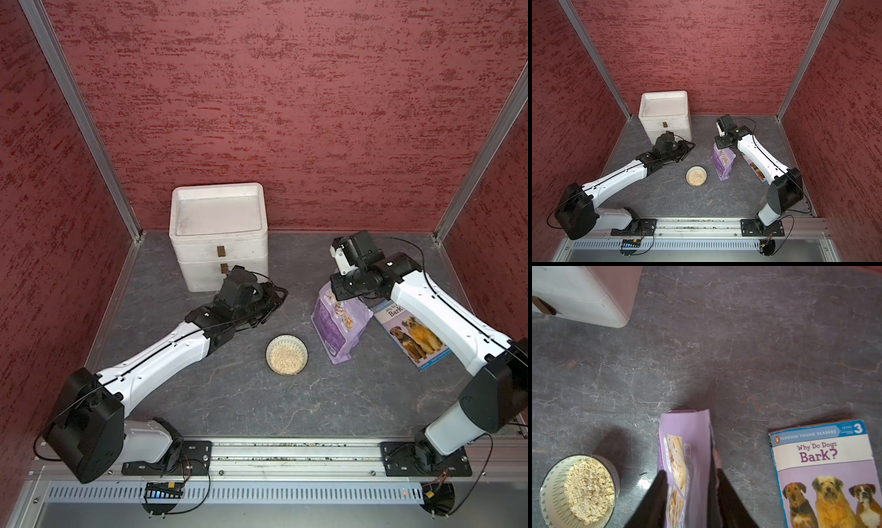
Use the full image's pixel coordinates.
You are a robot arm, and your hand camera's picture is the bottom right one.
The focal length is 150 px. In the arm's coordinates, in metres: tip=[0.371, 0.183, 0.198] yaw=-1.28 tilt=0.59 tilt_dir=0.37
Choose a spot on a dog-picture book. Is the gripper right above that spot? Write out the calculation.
Dog-picture book: at (822, 470)
Spot straight below the gripper: (694, 435)
Error right in the image ≈ 0.222 m
Error up in the image ≈ -0.051 m
Image right, in the arm's axes = (cos(yaw), sin(yaw)) = (cos(-1.28), sin(-1.28)) = (0.287, -0.958)
Image up, in the arm's axes = (-sin(yaw), cos(yaw)) = (0.958, 0.287)
Move = error right · image right + error up · image up = 0.222 · (0.287, -0.958) + (-0.051) · (0.958, 0.287) = (0.015, -0.227) m
Target = tip + move = (0.371, 0.183) + (0.015, -0.227) = (0.386, -0.044) m
Length of the move = √(0.015² + (-0.227)²) = 0.227 m
Lined up (within 0.02 m)? 0.227 ≥ 0.02, so no
